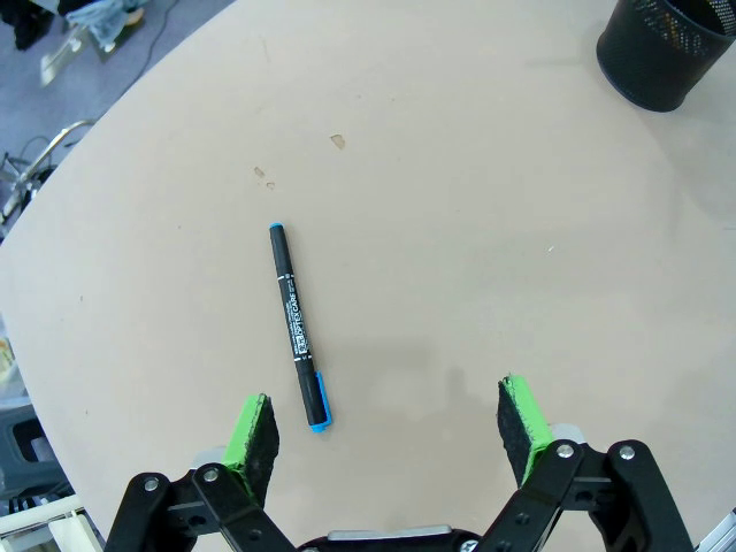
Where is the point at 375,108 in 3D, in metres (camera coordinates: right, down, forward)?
(0.005, -0.117, 0.264)

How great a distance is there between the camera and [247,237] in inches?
10.62

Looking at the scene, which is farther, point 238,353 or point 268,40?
point 268,40

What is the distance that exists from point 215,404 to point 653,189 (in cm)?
33.0

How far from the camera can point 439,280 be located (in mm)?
246

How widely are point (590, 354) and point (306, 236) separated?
0.193 metres

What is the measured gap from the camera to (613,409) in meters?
0.219

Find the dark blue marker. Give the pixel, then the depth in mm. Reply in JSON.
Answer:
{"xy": [296, 328], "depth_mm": 248}

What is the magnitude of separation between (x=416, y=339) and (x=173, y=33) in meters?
1.814

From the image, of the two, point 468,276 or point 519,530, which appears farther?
point 468,276

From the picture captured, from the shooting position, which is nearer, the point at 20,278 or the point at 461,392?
the point at 461,392

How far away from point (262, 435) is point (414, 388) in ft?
0.435

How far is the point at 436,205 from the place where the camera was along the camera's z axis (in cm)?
25.1

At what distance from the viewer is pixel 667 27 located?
15.4 centimetres

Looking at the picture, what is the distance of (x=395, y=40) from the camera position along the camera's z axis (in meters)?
0.267

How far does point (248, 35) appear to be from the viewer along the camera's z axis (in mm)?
289

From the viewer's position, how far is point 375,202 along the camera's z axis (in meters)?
0.258

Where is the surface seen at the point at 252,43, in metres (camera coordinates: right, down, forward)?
(-0.092, -0.192, 0.288)
